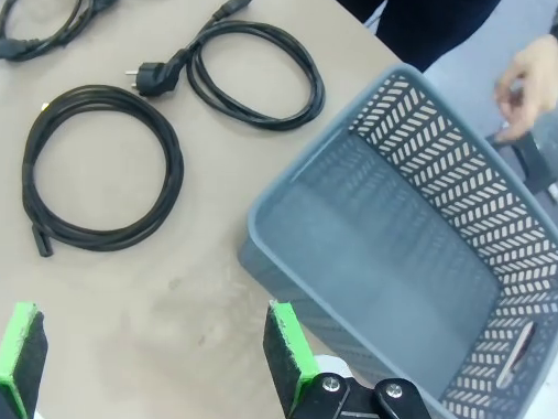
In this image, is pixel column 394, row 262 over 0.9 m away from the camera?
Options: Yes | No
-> No
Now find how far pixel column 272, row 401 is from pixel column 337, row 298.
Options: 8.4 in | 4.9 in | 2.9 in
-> 4.9 in
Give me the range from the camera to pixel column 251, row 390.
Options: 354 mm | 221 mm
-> 354 mm
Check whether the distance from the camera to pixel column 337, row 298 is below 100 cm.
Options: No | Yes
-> Yes
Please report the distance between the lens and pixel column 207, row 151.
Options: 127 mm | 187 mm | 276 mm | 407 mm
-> 407 mm
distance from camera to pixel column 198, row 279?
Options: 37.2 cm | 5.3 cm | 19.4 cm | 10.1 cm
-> 37.2 cm
